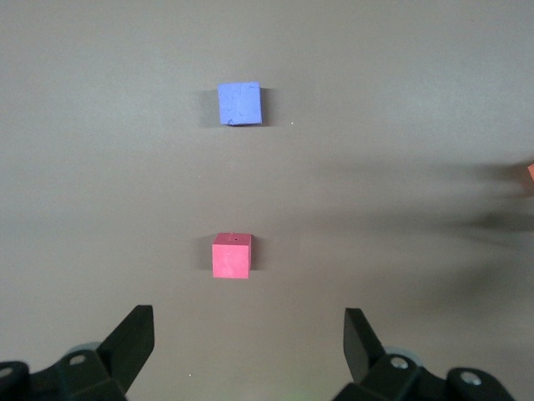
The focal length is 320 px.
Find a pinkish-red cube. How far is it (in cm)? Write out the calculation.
Pixel: (231, 255)
Edge pixels: (231, 233), (231, 278)
Size in the image = 278 - 233 = 45 px
Real size: about 7.8 cm
Distance = focal length * real size / size in the image = 320 * 7.8 / 45 = 55.5 cm
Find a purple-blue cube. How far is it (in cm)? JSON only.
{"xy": [240, 104], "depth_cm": 48.1}
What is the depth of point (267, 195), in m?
0.57
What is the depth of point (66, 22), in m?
0.51
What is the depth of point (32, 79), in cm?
53.1
